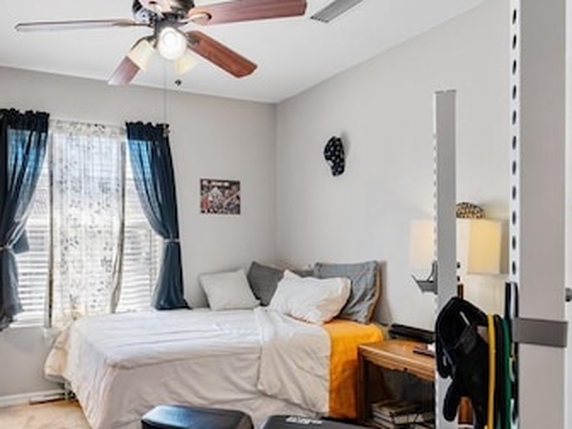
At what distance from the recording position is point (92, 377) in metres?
2.68

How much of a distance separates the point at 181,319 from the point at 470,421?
78.5 inches

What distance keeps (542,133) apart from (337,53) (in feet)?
9.23

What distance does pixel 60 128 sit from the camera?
3737 millimetres

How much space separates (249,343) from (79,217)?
193cm

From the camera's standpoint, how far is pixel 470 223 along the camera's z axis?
279 cm

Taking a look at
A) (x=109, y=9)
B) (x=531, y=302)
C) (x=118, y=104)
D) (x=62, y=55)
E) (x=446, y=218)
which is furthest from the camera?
(x=118, y=104)

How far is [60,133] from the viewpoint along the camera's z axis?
12.3 feet

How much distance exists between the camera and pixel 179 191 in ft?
14.4

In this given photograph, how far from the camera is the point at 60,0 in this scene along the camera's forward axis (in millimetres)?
2541

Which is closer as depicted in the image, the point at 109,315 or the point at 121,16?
the point at 121,16

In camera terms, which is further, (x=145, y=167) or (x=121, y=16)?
(x=145, y=167)

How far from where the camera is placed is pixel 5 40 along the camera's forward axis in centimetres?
302

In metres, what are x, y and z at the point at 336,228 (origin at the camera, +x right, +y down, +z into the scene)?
(0.39, 0.13, 4.22)

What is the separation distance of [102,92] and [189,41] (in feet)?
6.19

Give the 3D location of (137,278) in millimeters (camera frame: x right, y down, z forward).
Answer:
(-1345, 574, 4112)

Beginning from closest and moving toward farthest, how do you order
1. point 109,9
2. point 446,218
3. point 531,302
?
1. point 531,302
2. point 446,218
3. point 109,9

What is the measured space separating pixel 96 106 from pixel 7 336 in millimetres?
2037

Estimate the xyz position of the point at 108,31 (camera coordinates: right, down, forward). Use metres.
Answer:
(-1.18, -1.20, 3.02)

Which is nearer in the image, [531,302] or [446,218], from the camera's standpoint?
[531,302]

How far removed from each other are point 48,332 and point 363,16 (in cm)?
325

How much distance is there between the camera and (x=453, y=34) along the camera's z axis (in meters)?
3.25

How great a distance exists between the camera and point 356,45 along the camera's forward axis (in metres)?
3.61
